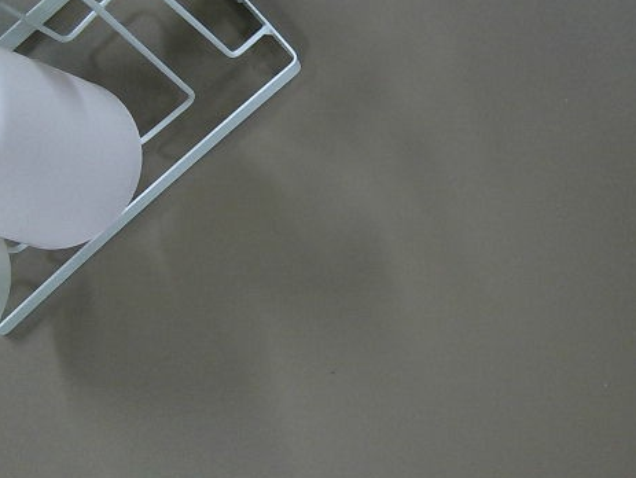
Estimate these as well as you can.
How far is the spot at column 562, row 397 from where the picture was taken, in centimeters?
Around 32.3 cm.

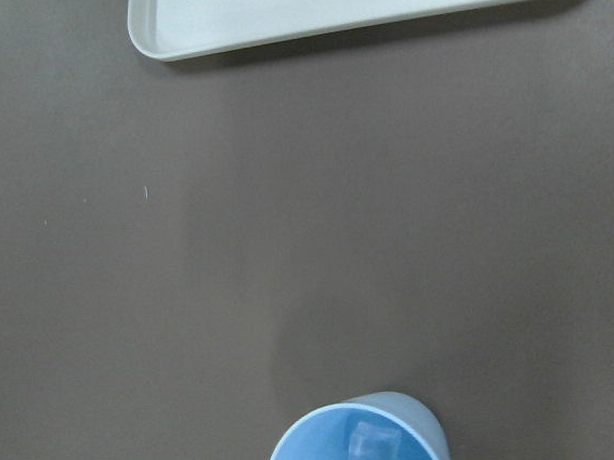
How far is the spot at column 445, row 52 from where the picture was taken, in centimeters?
Around 28.4 cm.

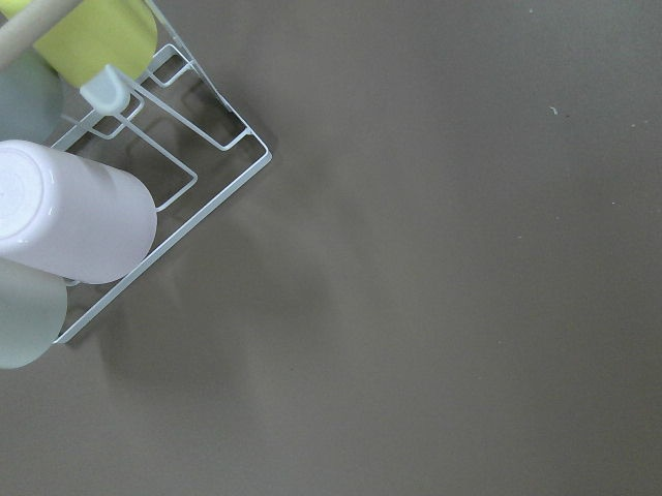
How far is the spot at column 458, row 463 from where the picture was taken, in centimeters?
Around 34.5 cm.

